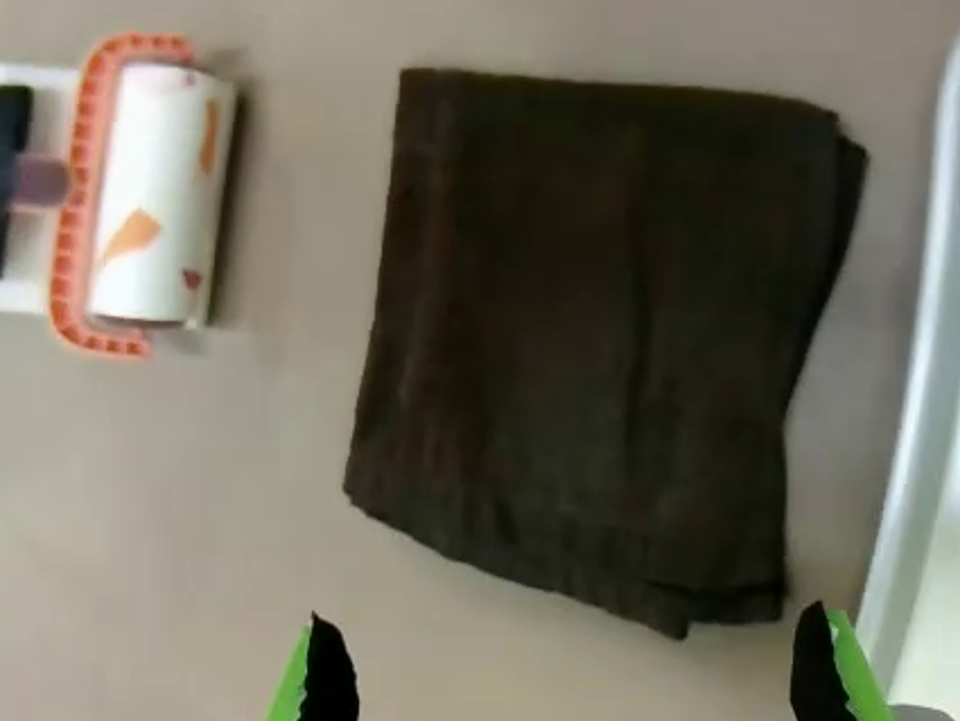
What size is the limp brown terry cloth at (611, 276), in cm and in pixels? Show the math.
Real size ≈ 16.5 cm
Endpoints: (568, 594), (638, 85)
Size in the image = √((638 − 568)² + (594 − 85)²) = 514 px
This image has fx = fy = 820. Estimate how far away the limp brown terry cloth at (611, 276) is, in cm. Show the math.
Distance = focal length × real size / size in the image = 820 × 16.5 / 514 = 26.3 cm
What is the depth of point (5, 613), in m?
0.436
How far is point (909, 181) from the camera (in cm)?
22.1
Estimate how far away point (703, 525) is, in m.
0.239
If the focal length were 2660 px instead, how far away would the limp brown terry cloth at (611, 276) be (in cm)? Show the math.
Distance = focal length × real size / size in the image = 2660 × 16.5 / 514 = 85.4 cm
